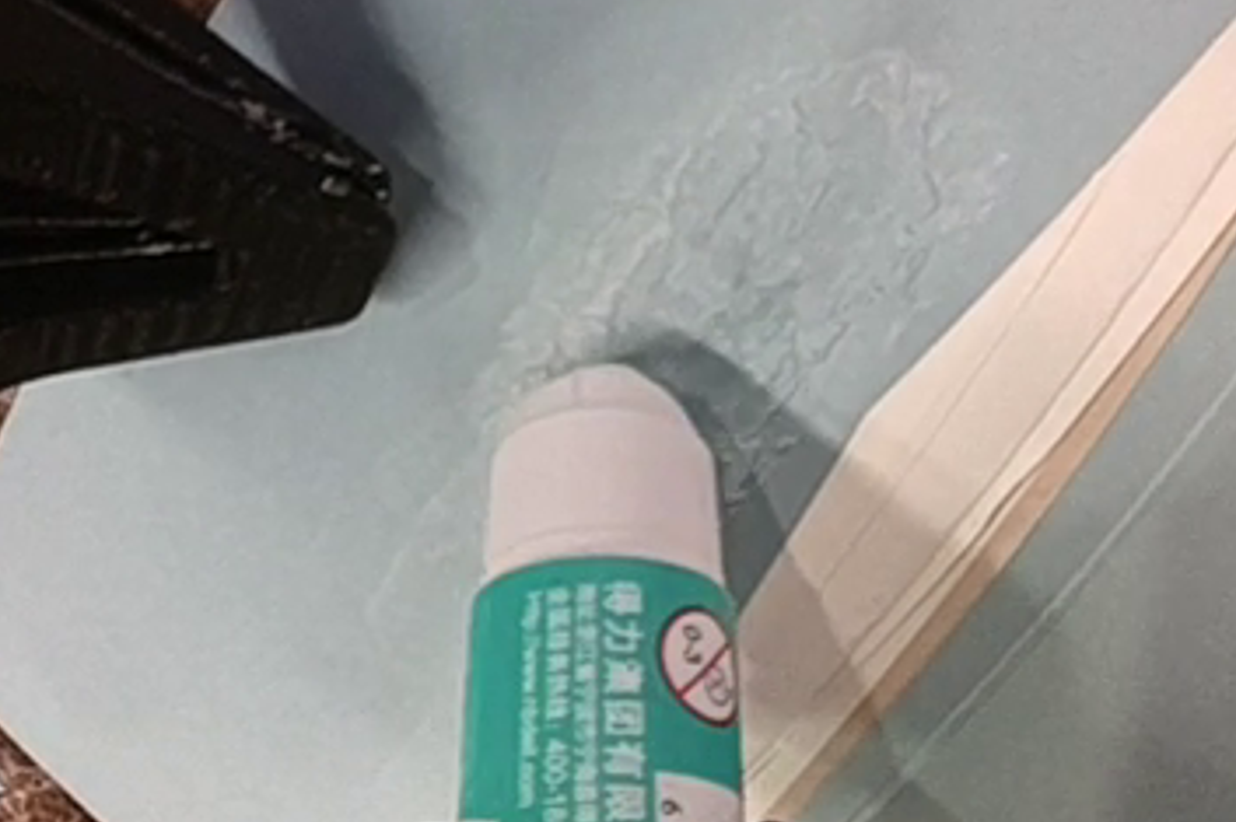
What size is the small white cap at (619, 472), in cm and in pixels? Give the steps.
Physical size ≈ 1.9 cm
Opposite edges: (496, 471), (713, 474)
Apparent size = √((713 − 496)² + (474 − 471)²) = 217 px
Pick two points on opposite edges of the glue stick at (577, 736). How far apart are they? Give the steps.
Physical size ≈ 2.1 cm
Opposite edges: (467, 736), (737, 736)
Apparent size = 737 − 467 = 270 px
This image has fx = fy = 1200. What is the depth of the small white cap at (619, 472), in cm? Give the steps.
Distance from the camera = focal length × physical size / apparent size = 1200 × 1.9 / 217 = 10.5 cm
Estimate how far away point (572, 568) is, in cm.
9.4
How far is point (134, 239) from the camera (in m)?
0.108
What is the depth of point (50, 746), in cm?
14.6
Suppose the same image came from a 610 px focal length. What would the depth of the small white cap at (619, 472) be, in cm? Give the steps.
Distance from the camera = focal length × physical size / apparent size = 610 × 1.9 / 217 = 5.3 cm
